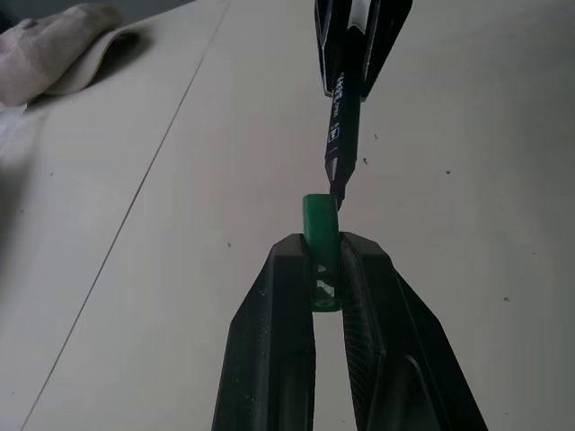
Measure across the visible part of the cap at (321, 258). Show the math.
Actual size ≈ 3.2 cm
Edge pixels: (319, 194), (324, 312)
Size in pixels = √((324 − 319)² + (312 − 194)²) = 118 px
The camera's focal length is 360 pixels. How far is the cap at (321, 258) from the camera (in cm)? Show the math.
Depth = focal length × actual size / size in pixels = 360 × 3.2 / 118 = 9.8 cm
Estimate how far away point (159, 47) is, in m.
0.418
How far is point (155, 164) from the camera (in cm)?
27.1
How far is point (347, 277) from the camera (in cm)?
8.5
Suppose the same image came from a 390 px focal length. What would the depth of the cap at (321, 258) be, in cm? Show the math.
Depth = focal length × actual size / size in pixels = 390 × 3.2 / 118 = 10.6 cm
